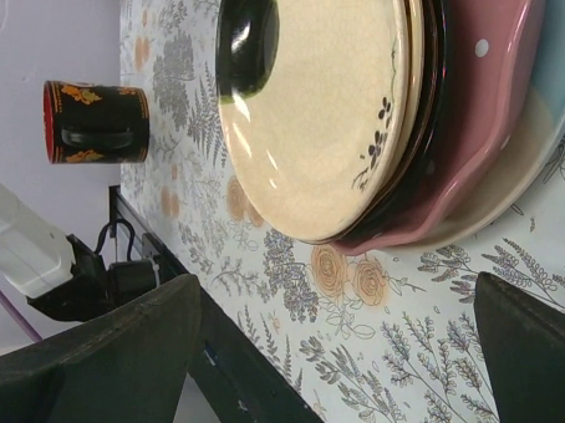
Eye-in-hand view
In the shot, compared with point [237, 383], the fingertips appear higher.
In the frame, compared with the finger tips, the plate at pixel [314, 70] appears higher.
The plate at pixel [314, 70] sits 119mm from the gripper's fingertips.
